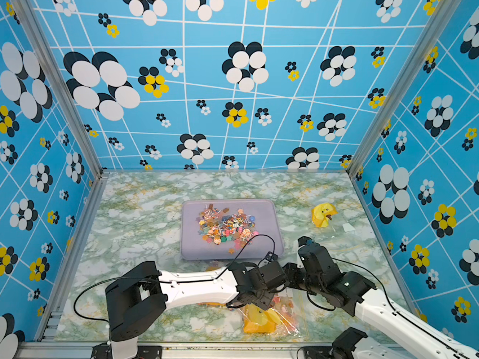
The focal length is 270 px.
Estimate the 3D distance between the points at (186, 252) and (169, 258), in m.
0.066
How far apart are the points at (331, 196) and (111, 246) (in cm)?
91.5
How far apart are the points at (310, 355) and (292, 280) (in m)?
0.232
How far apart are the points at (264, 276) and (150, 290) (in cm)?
27.2
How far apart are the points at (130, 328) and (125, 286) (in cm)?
7.1
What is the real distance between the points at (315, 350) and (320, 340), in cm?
3.9
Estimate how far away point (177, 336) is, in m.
0.795
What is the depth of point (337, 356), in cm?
66.4
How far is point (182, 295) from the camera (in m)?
0.481
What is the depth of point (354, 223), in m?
1.046
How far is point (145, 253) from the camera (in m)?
0.969
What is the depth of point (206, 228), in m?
1.013
